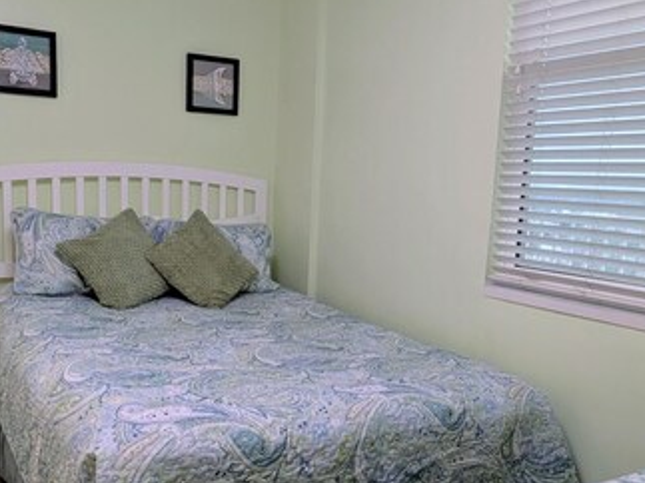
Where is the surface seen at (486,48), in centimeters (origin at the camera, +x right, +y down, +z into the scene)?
(59, -70, 239)

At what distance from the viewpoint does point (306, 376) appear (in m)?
1.78

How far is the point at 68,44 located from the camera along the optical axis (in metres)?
3.04

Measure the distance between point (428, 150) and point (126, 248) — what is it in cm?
138

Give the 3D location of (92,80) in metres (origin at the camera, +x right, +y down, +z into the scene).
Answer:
(-1.15, -0.80, 3.12)

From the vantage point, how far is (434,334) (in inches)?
103

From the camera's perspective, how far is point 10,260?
293 cm

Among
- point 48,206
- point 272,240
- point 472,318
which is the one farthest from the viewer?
point 272,240

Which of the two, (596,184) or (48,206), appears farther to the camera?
(48,206)

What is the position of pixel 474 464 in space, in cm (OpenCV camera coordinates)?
(41, 61, 171)

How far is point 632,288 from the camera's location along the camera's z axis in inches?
76.7

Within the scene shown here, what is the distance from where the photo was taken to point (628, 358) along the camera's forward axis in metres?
1.94

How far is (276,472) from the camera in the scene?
142cm

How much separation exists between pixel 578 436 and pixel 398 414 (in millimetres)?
811

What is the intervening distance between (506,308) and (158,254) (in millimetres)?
1514

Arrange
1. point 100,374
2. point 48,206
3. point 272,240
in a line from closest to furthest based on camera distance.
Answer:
1. point 100,374
2. point 48,206
3. point 272,240

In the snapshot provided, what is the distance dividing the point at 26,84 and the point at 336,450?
2385 mm

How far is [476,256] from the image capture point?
2427 mm

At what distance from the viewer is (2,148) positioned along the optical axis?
292 cm

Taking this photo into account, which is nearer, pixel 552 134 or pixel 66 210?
pixel 552 134

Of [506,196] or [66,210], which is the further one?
[66,210]

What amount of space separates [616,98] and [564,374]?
2.91 ft

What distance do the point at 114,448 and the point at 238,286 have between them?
5.26ft
